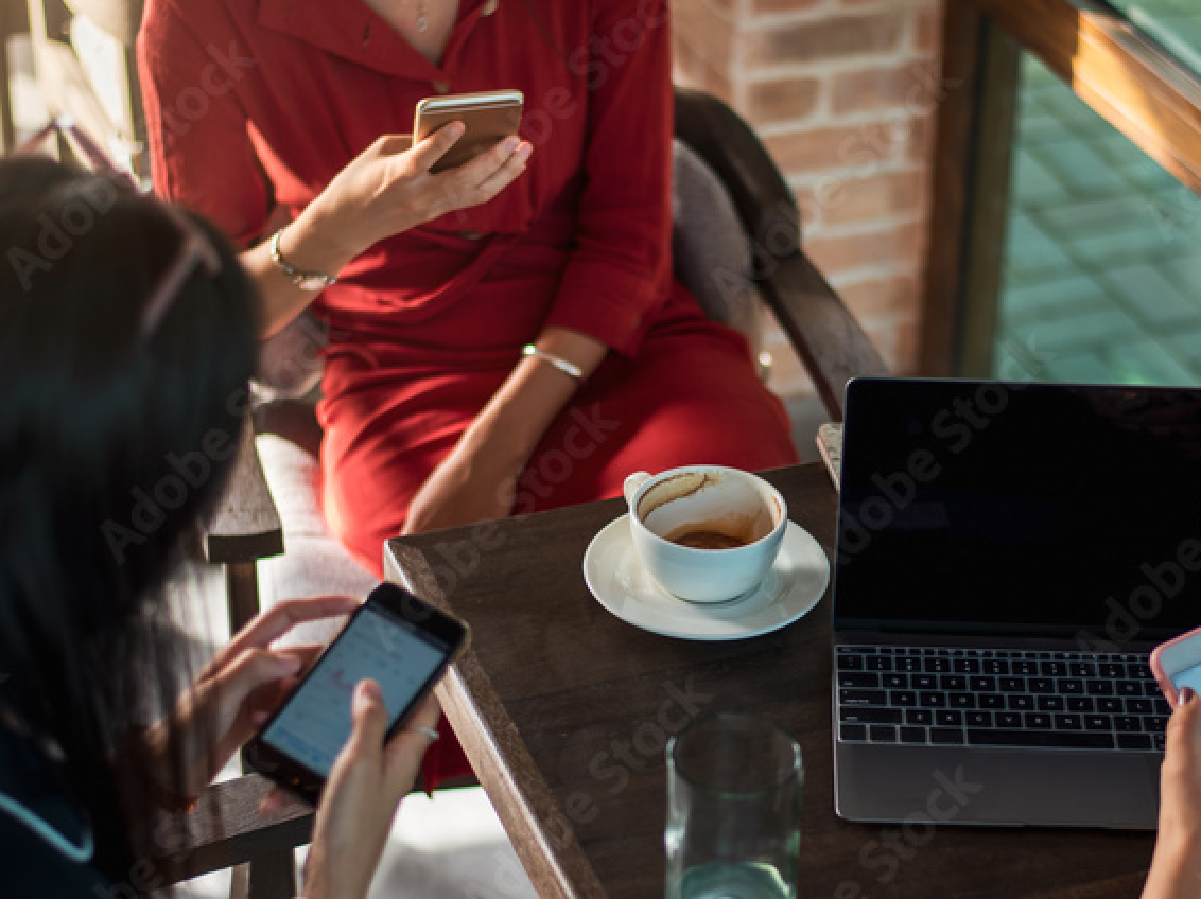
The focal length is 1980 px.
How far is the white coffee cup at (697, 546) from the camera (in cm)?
165.8
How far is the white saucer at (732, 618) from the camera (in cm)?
164.1
